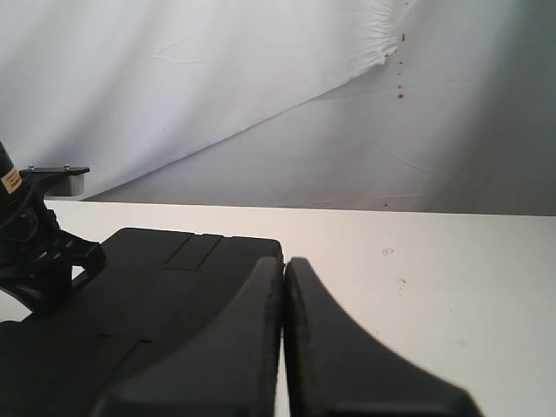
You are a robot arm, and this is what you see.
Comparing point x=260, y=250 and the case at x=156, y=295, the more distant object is point x=260, y=250.
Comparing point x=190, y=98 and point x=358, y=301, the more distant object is point x=190, y=98.
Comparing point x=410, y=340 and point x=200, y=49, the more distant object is point x=200, y=49.
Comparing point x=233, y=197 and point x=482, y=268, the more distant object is point x=233, y=197.
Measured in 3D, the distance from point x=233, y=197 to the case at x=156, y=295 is 598 mm.
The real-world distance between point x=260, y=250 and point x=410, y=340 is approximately 179 mm.
